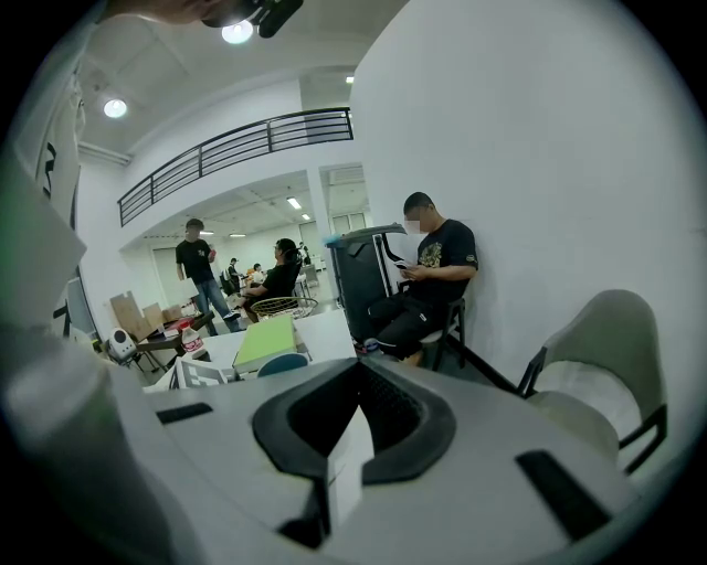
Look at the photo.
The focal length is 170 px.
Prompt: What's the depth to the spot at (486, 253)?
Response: about 0.807 m

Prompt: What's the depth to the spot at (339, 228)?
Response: about 5.195 m

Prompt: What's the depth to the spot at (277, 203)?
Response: about 3.840 m

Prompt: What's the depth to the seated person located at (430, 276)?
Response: about 0.881 m

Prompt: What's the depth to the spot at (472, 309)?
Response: about 1.006 m

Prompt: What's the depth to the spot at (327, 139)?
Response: about 2.534 m

